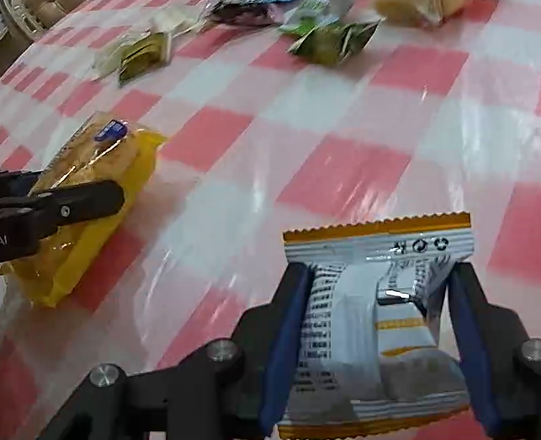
Q1. Give me the range from the camera to the surface at (x=268, y=68). Report lengths in cm.
A1. 30.8 cm

Q2. What's the depth of the surface at (x=38, y=57) in this frame, in cm?
A2. 59.4 cm

Q3. Out of the surface at (x=210, y=372) and the surface at (x=459, y=91), which is closer in?
A3. the surface at (x=210, y=372)

Q4. Which is nearer to us in this shot, the surface at (x=472, y=26) or the surface at (x=99, y=330)?
A4. the surface at (x=99, y=330)

Q5. What's the distance between the surface at (x=38, y=57) and the surface at (x=99, y=330), in cm?
A5. 60.3 cm

Q6. Say the depth of the surface at (x=295, y=211). Report lengths in cm.
A6. 20.9 cm

